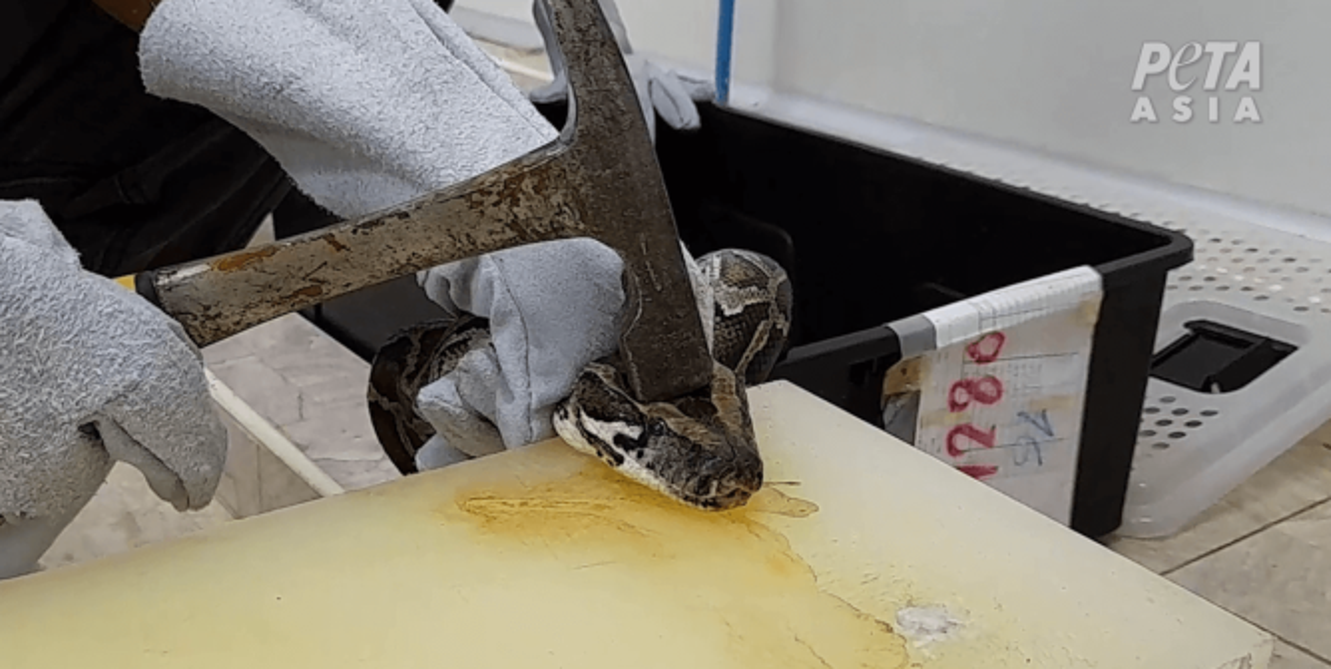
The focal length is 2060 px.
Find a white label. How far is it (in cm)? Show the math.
Pixel: (1013, 387)
Endpoints: (997, 488), (1031, 281)
Size in the image = √((1031 − 997)² + (488 − 281)²) = 210 px
Actual size ≈ 11.4 cm
Distance = focal length × actual size ÷ size in the image = 2060 × 11.4 ÷ 210 = 111.8 cm
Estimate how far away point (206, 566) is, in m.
0.82
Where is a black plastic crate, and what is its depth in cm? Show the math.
Pixel: (883, 271)
Endpoints: (277, 223), (1154, 311)
Size in the image = √((1154 − 277)² + (311 − 223)²) = 881 px
Actual size ≈ 59.2 cm
Distance = focal length × actual size ÷ size in the image = 2060 × 59.2 ÷ 881 = 138.4 cm
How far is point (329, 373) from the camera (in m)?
1.49
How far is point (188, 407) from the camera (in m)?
0.83
